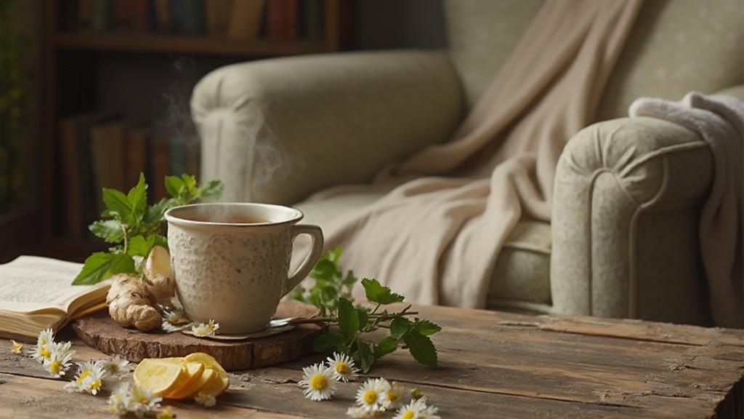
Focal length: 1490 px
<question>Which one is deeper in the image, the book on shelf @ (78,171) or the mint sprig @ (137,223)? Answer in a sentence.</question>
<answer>Of the mint sprig @ (137,223) and the book on shelf @ (78,171), the one with the larger depth is the book on shelf.</answer>
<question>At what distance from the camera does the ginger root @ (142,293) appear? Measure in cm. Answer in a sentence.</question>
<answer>Relative to the camera, the ginger root @ (142,293) sits at a depth of 114.2 centimeters.</answer>
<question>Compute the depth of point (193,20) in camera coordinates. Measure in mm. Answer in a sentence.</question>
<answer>From the viewpoint of this photo, point (193,20) is 2614 millimeters away.</answer>
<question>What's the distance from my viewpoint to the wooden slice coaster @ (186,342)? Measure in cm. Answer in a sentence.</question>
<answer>The depth of the wooden slice coaster @ (186,342) is 109.2 centimeters.</answer>
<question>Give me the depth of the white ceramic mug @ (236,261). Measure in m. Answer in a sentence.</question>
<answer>Relative to the camera, the white ceramic mug @ (236,261) sits at a depth of 1.101 meters.</answer>
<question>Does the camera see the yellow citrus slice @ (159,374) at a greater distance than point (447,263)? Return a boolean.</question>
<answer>false</answer>
